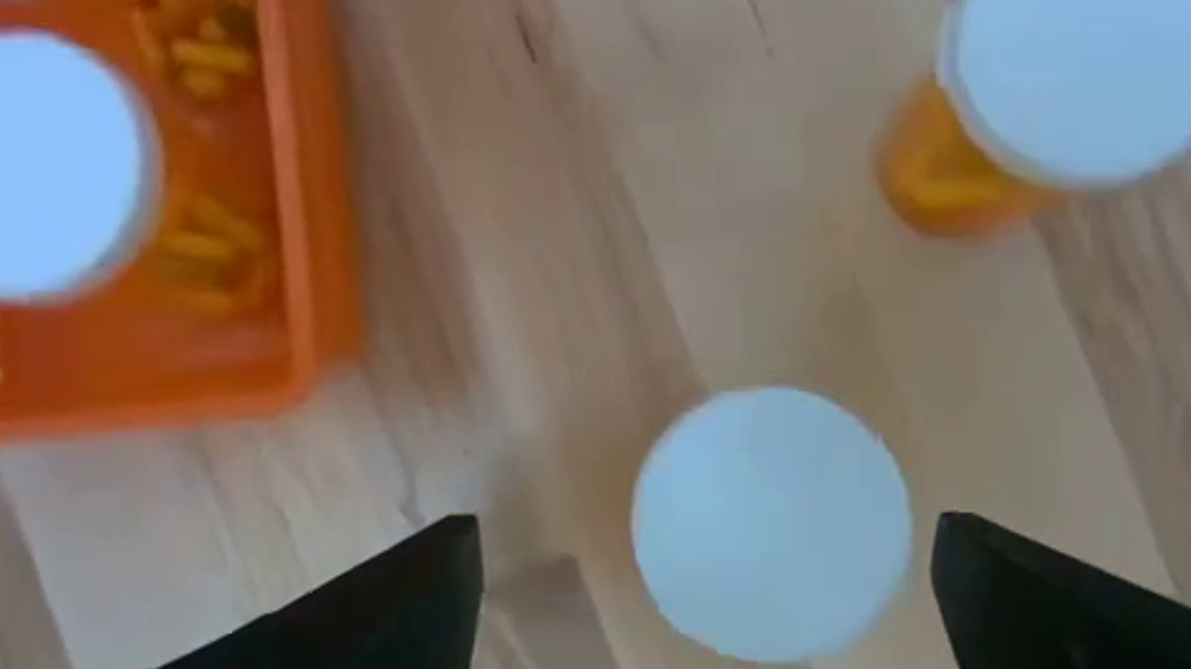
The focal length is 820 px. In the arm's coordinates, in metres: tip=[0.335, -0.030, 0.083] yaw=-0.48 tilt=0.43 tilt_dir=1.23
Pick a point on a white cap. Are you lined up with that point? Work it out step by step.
White cap: at (775, 526)
Where the gripper would land: (714, 538)
Offset right in the image ≈ 0.009 m
Offset up in the image ≈ 0.001 m
Image right, in the arm's axes = (cos(yaw), sin(yaw)) = (cos(-0.48), sin(-0.48)) = (0.887, -0.462)
Image up, in the arm's axes = (-sin(yaw), cos(yaw)) = (0.462, 0.887)
Move = offset right × image right + offset up × image up = 0.009 × (0.887, -0.462) + 0.001 × (0.462, 0.887) = (0.008, -0.003) m
Target = tip + move = (0.335, -0.030) + (0.008, -0.003) = (0.343, -0.033) m
Length of the move = √(0.008² + (-0.003)²) = 0.009 m
Lined up (within 0.02 m)? 0.009 < 0.02, so yes
